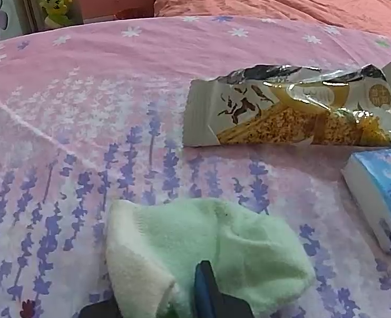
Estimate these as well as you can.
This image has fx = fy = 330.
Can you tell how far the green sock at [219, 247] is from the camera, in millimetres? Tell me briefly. The green sock at [219, 247] has a depth from the camera of 127 mm.
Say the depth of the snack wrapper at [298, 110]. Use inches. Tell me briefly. Looking through the camera, the snack wrapper at [298, 110] is about 6.9 in away.
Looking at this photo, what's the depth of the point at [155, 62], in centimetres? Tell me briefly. Measured from the camera, the point at [155, 62] is 26.5 cm away.
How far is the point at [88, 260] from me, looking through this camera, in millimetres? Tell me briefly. The point at [88, 260] has a depth from the camera of 134 mm.
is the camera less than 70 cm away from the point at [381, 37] Yes.
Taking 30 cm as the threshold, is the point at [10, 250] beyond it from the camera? No.
